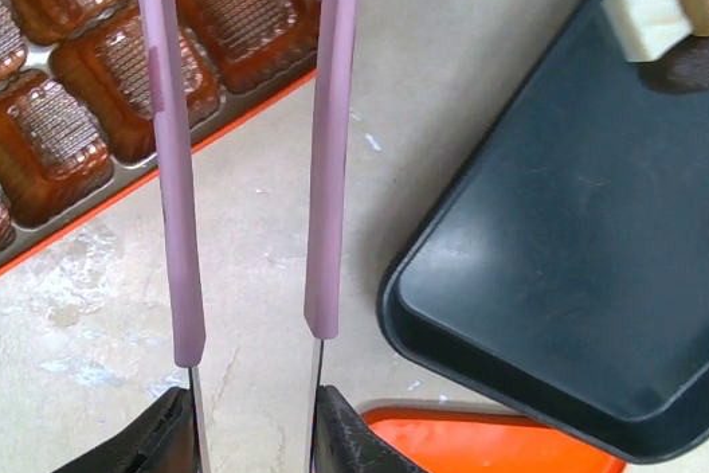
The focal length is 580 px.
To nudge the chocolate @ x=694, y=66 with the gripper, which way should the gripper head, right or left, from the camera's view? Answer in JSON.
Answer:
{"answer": "right"}
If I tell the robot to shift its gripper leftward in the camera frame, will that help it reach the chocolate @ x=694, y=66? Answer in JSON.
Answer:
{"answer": "no"}
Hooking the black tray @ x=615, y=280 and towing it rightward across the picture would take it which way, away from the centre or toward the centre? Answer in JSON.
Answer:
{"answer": "away from the centre"}
